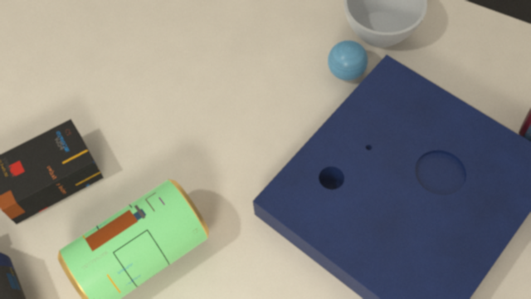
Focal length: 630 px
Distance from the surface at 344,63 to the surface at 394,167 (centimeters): 13
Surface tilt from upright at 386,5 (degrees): 31
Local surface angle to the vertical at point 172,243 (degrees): 33
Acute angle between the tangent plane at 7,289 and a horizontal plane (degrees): 57
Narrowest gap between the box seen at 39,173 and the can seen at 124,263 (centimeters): 6
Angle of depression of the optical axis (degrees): 61
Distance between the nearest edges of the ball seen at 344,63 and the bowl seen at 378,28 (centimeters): 1
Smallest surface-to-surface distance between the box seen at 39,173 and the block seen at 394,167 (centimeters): 16
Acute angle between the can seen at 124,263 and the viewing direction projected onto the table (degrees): 58
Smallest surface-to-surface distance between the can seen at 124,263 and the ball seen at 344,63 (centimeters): 21
